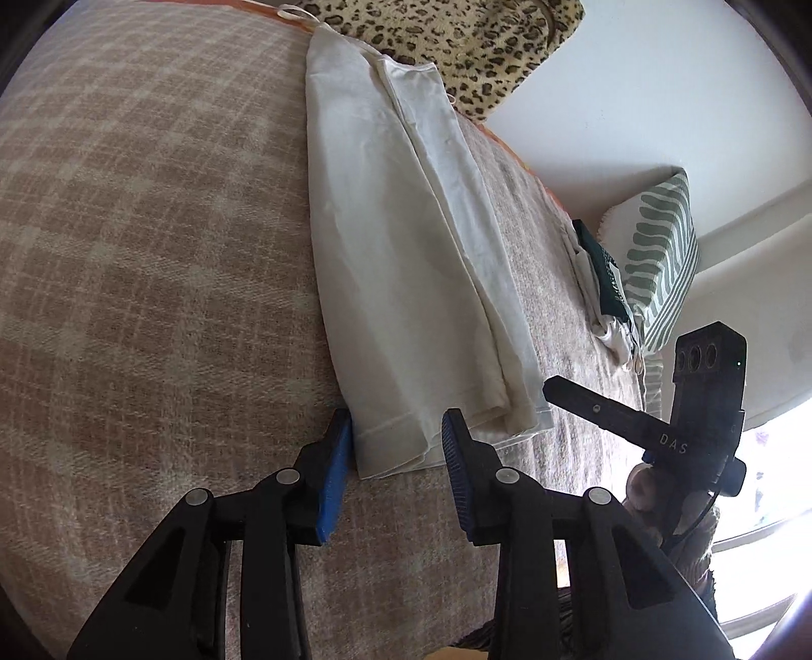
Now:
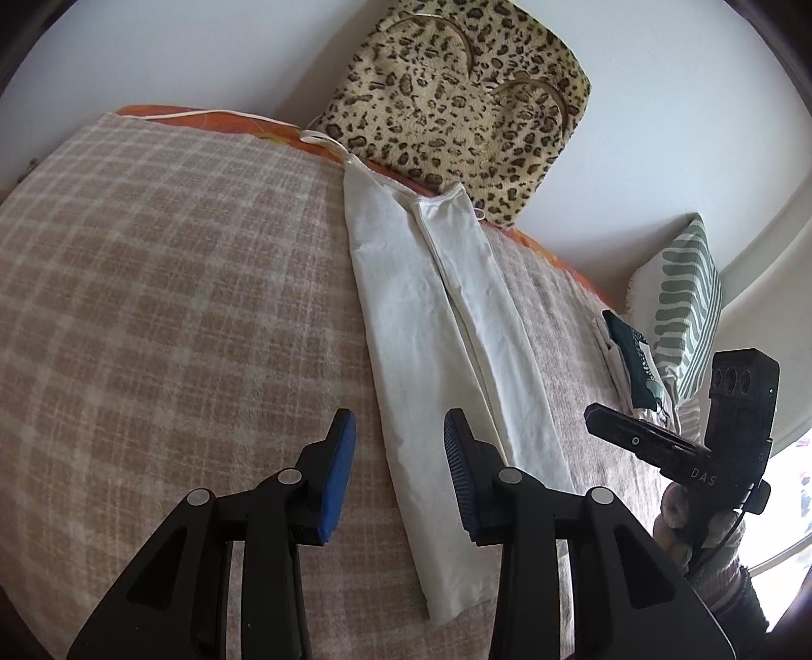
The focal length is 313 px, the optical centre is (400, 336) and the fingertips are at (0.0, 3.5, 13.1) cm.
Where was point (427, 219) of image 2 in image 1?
[391, 76]
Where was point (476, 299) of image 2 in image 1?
[438, 156]
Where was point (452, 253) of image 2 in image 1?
[413, 103]
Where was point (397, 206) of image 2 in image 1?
[360, 58]
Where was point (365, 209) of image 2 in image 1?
[327, 53]
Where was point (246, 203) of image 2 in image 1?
[207, 53]
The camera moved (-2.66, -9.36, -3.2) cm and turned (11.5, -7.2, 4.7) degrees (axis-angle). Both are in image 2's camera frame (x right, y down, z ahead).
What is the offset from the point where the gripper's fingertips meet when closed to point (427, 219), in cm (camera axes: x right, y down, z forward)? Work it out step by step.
In image 1: (391, 76)
Lens distortion: too large to triangulate
Depth by eye ~ 33.4 cm
Right of the camera ~ 3.0 cm
Down from the camera ~ -13.2 cm
Offset = (right, down, depth) - fingertips = (3.0, -13.2, 33.4) - (0.0, 3.5, 13.1) = (3.0, -16.7, 20.3) cm
Between the fingers? no
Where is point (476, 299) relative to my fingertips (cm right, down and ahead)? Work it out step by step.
In image 1: (438, 156)
Lens distortion: too large to triangulate
Depth by eye ~ 31.3 cm
Right of the camera ~ 7.8 cm
Down from the camera ~ -3.8 cm
Offset = (right, down, depth) - fingertips = (7.8, -3.8, 31.3) - (0.0, 3.5, 13.1) = (7.8, -7.3, 18.2) cm
Between the fingers? no
